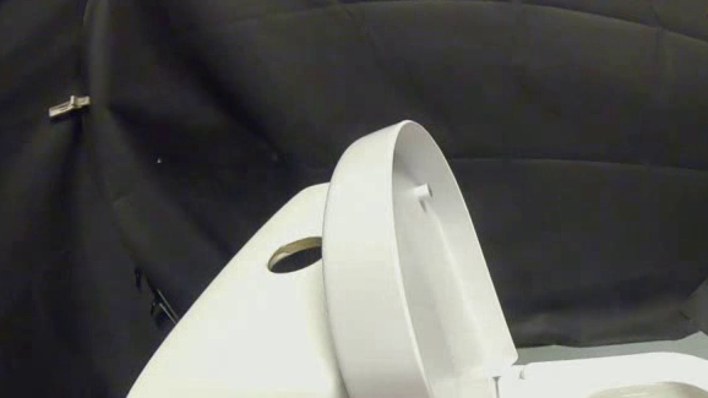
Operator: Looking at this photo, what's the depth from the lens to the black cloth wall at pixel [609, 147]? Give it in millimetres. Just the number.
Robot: 751
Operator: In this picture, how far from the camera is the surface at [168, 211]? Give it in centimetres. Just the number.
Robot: 102.9
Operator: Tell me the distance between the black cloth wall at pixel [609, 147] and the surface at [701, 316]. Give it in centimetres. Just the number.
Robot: 78.4
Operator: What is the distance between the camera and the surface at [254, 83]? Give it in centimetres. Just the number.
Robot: 83.1
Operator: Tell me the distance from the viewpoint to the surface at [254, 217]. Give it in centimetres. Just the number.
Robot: 100.3
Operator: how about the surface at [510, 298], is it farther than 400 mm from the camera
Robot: Yes
